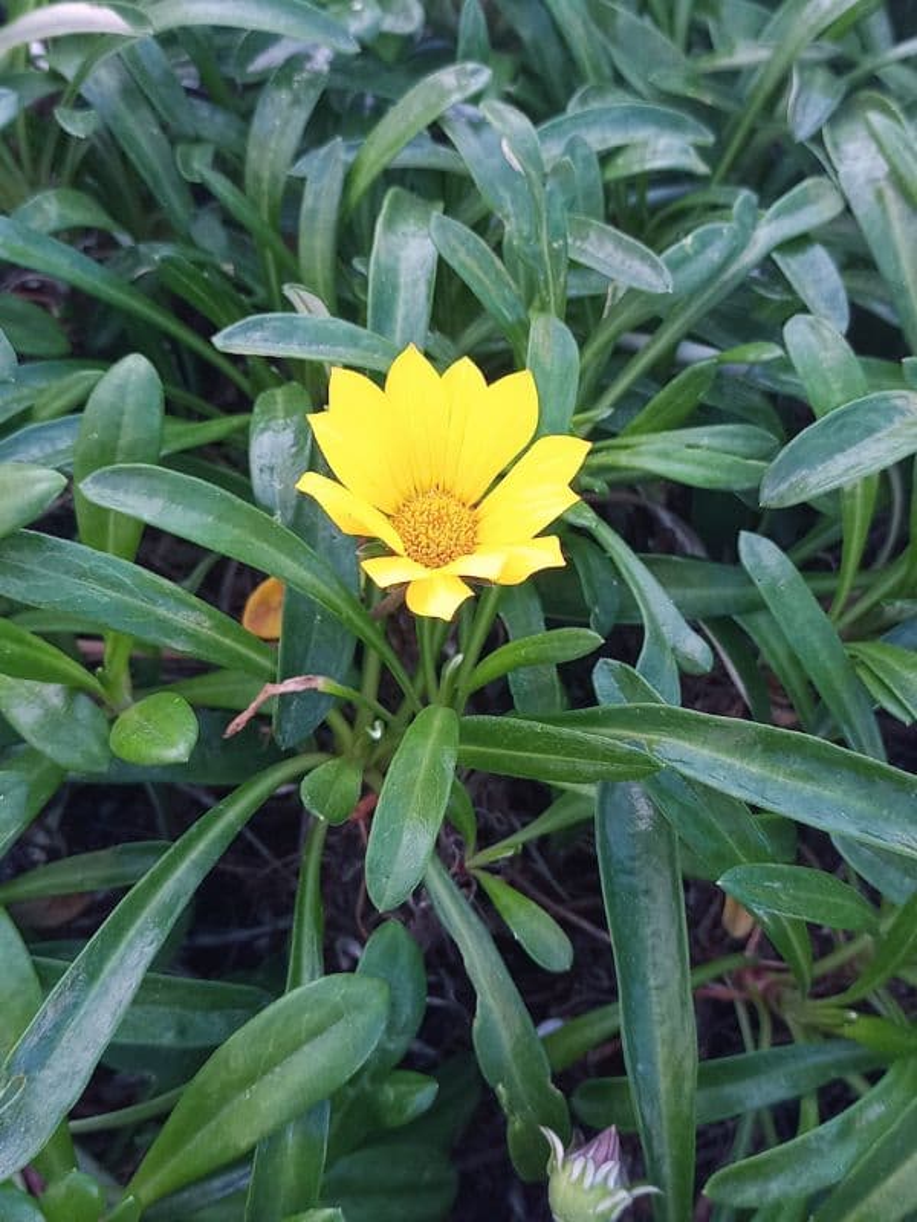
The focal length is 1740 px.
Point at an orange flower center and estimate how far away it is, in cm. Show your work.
Pixel: (436, 527)
Endpoints: (392, 515), (476, 539)
Size in the image = sqrt((476 - 392)**2 + (539 - 515)**2) = 87 px
Actual size ~ 2.1 cm
Depth = focal length * actual size / size in the image = 1740 * 2.1 / 87 = 42.0 cm
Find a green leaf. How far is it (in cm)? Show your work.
Pixel: (236, 539)
Endpoints: (98, 472), (410, 683)
Size in the image = sqrt((410 - 98)**2 + (683 - 472)**2) = 377 px
Actual size ~ 8.4 cm
Depth = focal length * actual size / size in the image = 1740 * 8.4 / 377 = 38.8 cm
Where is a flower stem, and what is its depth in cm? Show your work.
Pixel: (476, 642)
Endpoints: (456, 711), (494, 585)
Size in the image = sqrt((494 - 456)**2 + (711 - 585)**2) = 132 px
Actual size ~ 3.1 cm
Depth = focal length * actual size / size in the image = 1740 * 3.1 / 132 = 40.9 cm
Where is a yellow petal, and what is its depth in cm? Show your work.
Pixel: (417, 420)
Endpoints: (410, 344), (425, 491)
Size in the image = sqrt((425 - 410)**2 + (491 - 344)**2) = 148 px
Actual size ~ 3.4 cm
Depth = focal length * actual size / size in the image = 1740 * 3.4 / 148 = 40.0 cm
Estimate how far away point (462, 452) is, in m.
0.410
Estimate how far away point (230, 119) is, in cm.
50.1
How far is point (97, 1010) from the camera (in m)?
0.367
